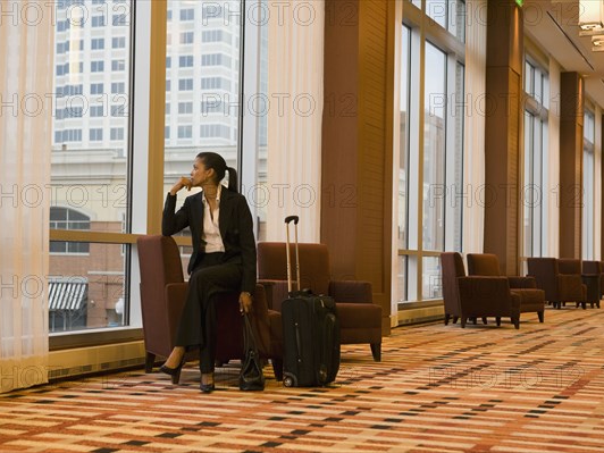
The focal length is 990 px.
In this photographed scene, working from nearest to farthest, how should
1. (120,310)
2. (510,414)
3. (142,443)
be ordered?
(142,443), (510,414), (120,310)

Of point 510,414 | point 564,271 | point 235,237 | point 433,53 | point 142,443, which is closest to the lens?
point 142,443

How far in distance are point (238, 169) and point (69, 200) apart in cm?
233

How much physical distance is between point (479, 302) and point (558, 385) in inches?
215

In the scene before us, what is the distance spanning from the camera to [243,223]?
6020 mm

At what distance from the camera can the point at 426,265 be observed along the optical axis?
13.3 metres

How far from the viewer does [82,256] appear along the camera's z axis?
262 inches

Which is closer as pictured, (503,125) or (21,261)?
(21,261)

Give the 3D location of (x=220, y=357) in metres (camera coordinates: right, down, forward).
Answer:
(-0.49, 0.80, 6.06)

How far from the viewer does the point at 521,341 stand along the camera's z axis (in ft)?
32.2

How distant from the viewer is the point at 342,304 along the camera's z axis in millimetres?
7415

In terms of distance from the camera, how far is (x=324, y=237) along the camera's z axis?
9.25 m

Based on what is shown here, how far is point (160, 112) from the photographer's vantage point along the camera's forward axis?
7.32 metres

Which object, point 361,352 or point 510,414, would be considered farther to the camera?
point 361,352

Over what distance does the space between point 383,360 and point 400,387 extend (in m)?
1.66

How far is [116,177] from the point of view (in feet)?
23.6

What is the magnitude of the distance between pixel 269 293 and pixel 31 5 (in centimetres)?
247

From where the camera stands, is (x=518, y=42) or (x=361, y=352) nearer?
(x=361, y=352)

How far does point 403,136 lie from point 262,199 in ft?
13.5

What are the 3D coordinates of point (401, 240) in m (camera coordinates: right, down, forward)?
(1.24, 0.17, 12.42)

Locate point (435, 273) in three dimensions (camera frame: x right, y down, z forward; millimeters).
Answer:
(1848, 645, 13730)

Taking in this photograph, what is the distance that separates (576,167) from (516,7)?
261 inches

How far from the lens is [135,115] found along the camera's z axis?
7.26 metres
